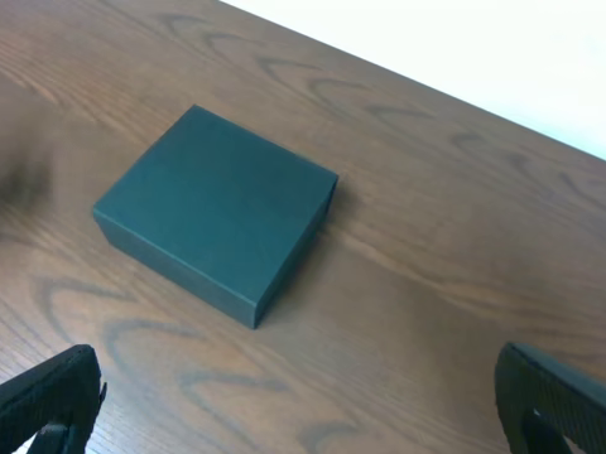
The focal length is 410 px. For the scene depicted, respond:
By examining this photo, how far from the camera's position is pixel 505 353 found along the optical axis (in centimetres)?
9.2

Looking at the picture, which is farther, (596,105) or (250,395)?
(596,105)

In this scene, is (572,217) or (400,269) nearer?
(400,269)

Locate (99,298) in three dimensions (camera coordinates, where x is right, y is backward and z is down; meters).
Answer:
(-0.229, -0.453, 0.080)

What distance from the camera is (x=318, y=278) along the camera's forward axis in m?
0.496

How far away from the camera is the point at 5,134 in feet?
1.812

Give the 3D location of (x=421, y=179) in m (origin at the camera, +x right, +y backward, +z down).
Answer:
(0.167, -0.587, -0.067)

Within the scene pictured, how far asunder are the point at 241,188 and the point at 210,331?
0.527 ft

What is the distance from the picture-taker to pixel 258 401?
41.9 cm

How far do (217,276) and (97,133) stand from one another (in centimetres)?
32.9

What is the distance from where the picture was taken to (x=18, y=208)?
49.8 cm

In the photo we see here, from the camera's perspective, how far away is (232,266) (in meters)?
0.399

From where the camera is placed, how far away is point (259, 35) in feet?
2.335

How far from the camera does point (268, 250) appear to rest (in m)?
0.411

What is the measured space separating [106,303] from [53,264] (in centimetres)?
8.4

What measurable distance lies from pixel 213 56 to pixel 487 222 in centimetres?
49.9

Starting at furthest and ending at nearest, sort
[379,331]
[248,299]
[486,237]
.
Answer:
[486,237] → [379,331] → [248,299]
